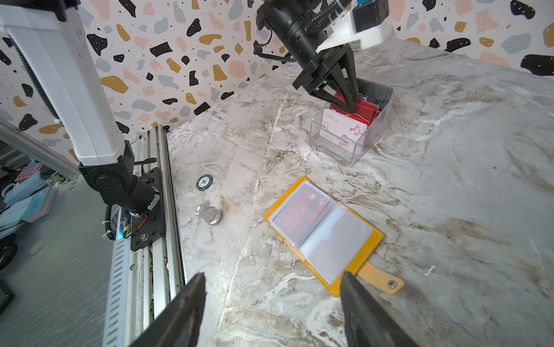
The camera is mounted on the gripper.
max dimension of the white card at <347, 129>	81 mm.
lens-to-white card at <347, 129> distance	352 mm.
